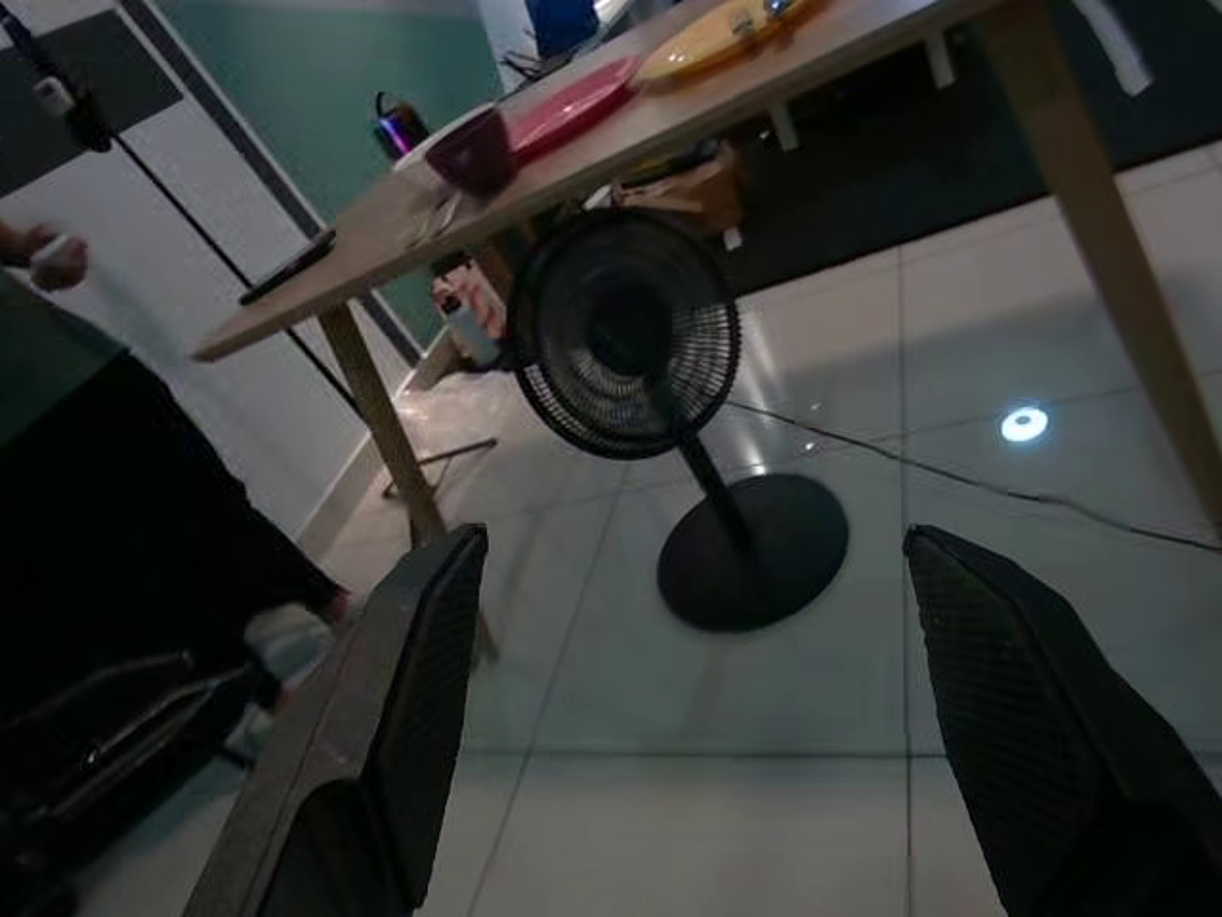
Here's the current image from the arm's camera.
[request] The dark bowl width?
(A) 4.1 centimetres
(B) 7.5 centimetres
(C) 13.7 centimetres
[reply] (B)
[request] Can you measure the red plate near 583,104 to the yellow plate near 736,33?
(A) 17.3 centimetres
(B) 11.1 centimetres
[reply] (A)
